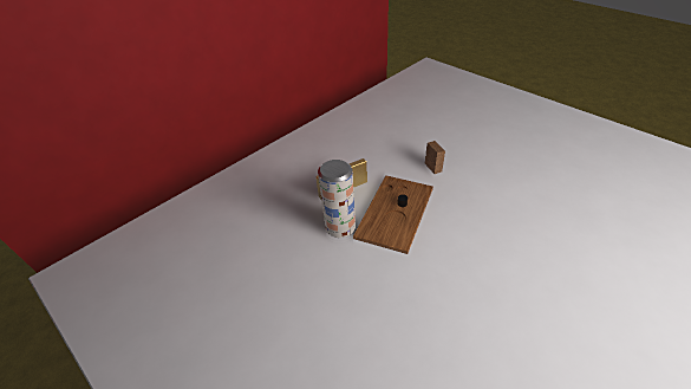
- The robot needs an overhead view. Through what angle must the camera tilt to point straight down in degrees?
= 47
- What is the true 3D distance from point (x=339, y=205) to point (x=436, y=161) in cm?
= 25.1
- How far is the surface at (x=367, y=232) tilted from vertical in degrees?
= 89
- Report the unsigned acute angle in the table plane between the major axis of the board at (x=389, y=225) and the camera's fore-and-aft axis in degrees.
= 26
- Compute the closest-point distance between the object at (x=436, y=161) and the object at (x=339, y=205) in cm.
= 20.5
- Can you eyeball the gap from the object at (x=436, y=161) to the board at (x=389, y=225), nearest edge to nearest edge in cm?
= 4.4
